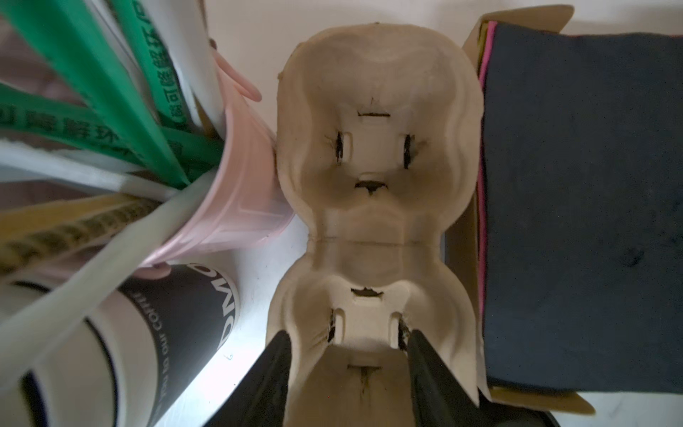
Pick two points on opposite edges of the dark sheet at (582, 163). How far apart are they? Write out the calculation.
Actual size ≈ 19.2 cm
Edge pixels: (582, 36), (582, 389)
Size in pixels = 389 - 36 = 353 px
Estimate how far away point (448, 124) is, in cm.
12.0
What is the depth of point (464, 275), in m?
0.147
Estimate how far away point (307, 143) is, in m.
0.122
